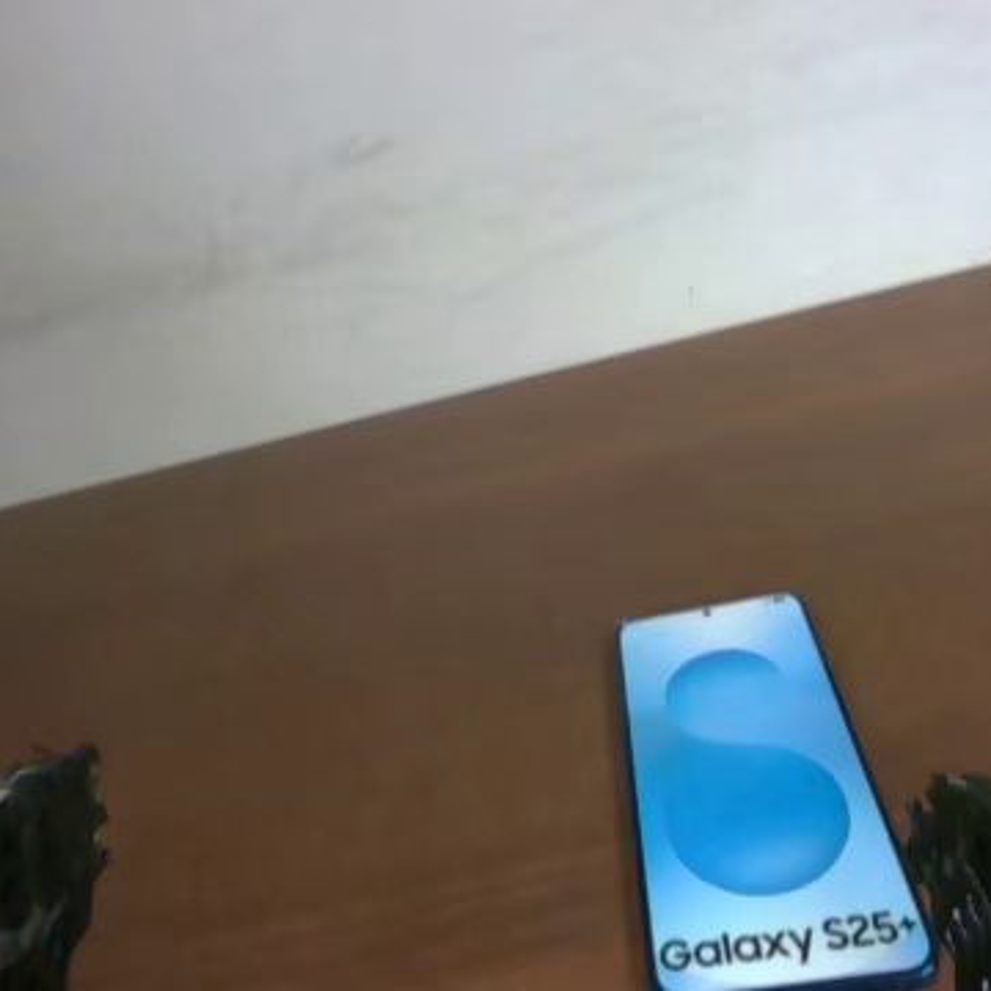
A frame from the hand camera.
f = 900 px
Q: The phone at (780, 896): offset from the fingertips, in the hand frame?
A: 7.2 centimetres right, 13.8 centimetres down, 10.5 centimetres forward
